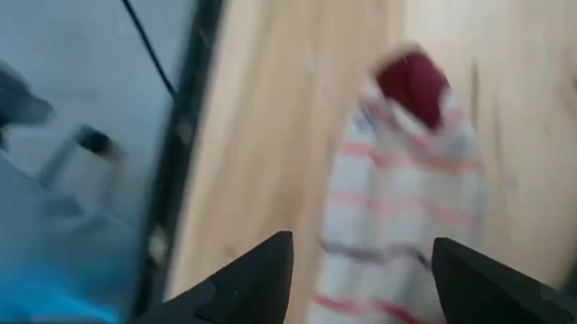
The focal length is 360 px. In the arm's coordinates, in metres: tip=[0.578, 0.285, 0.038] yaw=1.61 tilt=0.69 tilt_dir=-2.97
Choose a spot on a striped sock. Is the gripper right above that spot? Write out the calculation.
Striped sock: at (402, 236)
Where the gripper would land: (365, 274)
Error right in the image: about 0.016 m
Error up in the image: about 0.015 m
Image right, in the arm's axes = (cos(yaw), sin(yaw)) = (cos(1.61), sin(1.61)) = (-0.039, 0.999)
Image up, in the arm's axes = (-sin(yaw), cos(yaw)) = (-0.999, -0.039)
Move = error right * image right + error up * image up = 0.016 * (-0.039, 0.999) + 0.015 * (-0.999, -0.039) = (-0.016, 0.015) m
New position = tip + move = (0.578, 0.285) + (-0.016, 0.015) = (0.562, 0.300) m
Length of the move = sqrt((-0.016)^2 + 0.015^2) = 0.022 m
Lined up (within 0.02 m)? 0.022 >= 0.02, so no
